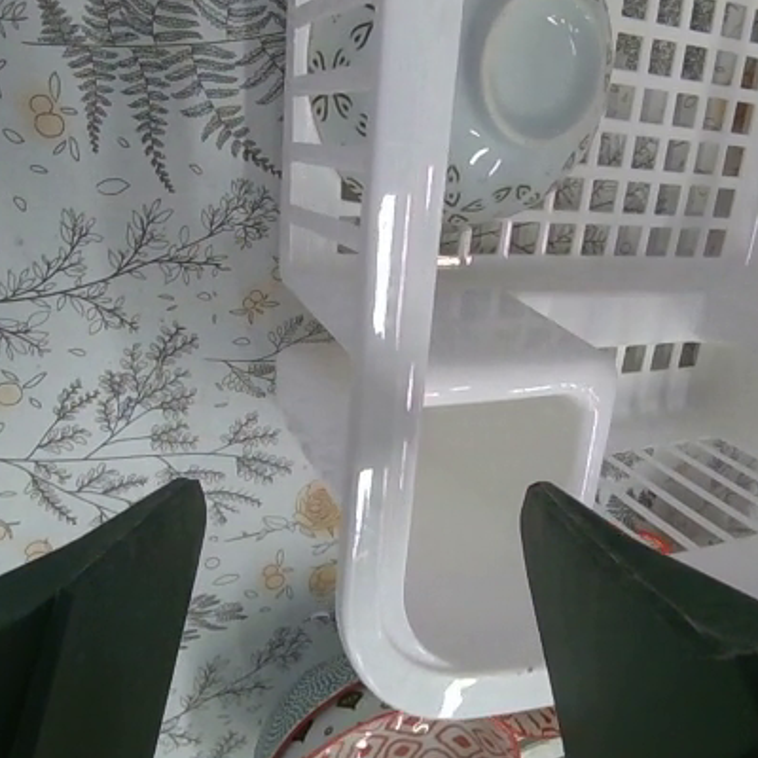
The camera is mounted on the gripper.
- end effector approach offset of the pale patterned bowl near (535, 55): 6.0 inches.
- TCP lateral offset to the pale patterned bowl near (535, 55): 2.1 inches right.
